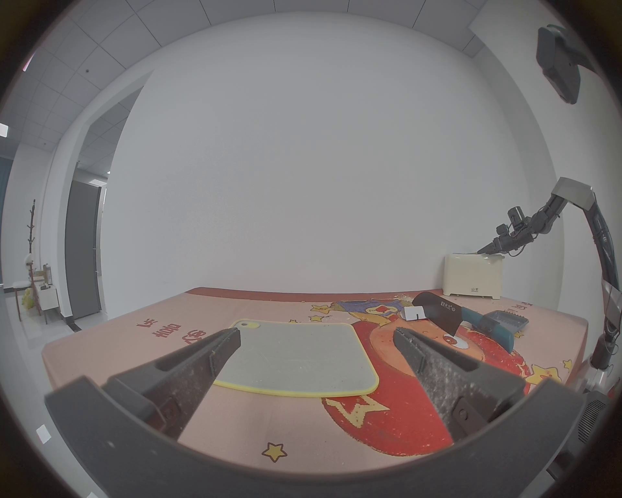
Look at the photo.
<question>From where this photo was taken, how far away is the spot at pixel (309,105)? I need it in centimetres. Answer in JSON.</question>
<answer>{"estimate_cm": 61.2}</answer>
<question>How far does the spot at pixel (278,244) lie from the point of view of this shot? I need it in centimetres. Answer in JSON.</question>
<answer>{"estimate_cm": 61.7}</answer>
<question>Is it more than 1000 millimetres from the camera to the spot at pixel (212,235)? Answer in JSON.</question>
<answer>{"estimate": false}</answer>
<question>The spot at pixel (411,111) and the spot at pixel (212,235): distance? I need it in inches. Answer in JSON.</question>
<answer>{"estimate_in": 43.2}</answer>
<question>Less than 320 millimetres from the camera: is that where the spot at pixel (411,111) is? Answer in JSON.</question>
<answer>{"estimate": false}</answer>
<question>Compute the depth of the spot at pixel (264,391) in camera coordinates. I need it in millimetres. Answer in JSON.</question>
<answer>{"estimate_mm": 159}</answer>
